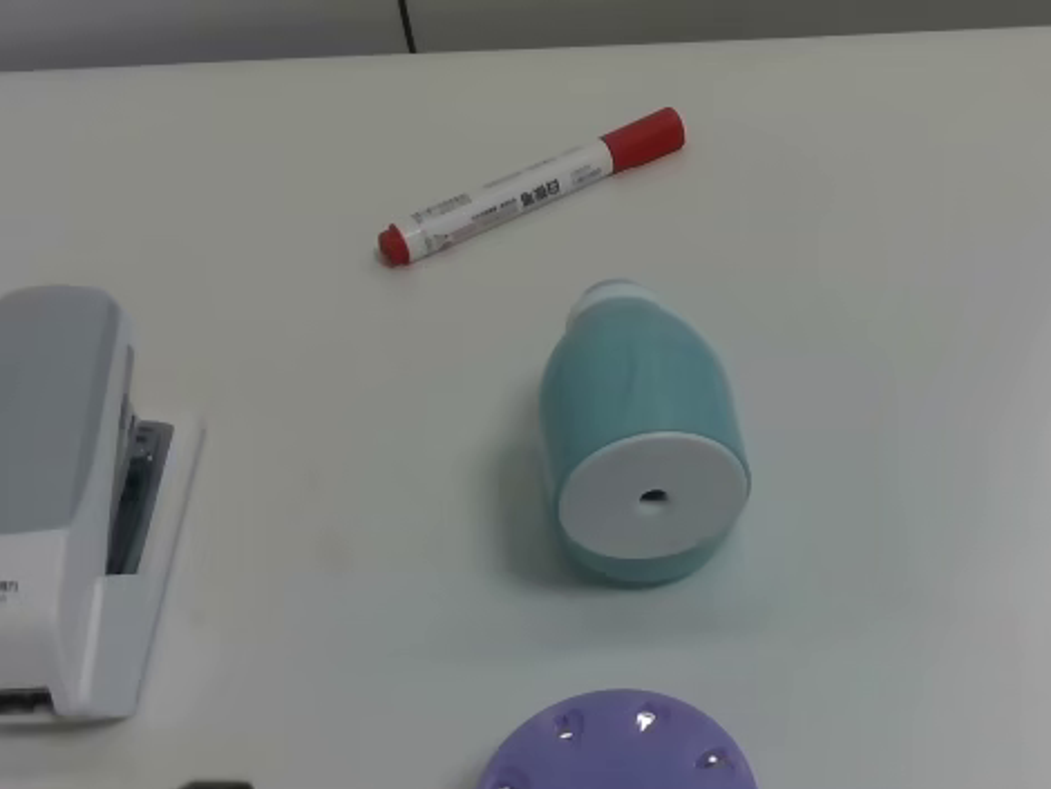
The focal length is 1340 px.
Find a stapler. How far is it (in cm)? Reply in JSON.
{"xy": [63, 539], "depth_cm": 39.8}
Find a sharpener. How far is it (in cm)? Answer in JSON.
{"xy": [642, 436], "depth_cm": 38.6}
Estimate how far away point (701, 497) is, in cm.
41.2
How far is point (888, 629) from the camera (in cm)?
44.9
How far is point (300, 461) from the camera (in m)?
0.499
